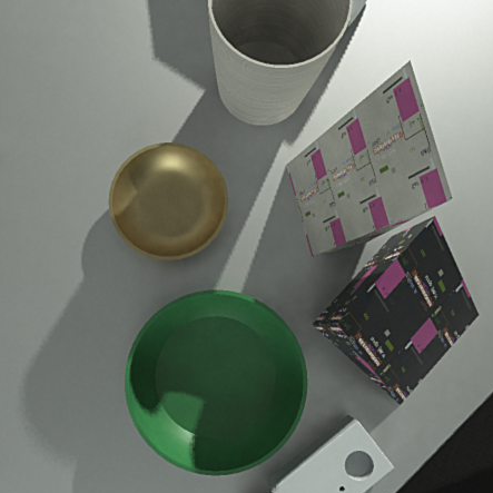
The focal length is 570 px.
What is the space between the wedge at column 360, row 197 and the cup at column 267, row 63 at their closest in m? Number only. 0.04
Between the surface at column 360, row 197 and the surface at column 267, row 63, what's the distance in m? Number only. 0.18
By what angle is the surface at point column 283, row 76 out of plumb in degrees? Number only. 2
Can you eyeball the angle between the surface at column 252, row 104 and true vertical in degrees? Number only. 4
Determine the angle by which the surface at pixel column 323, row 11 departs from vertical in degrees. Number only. 4
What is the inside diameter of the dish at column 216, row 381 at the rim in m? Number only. 0.14
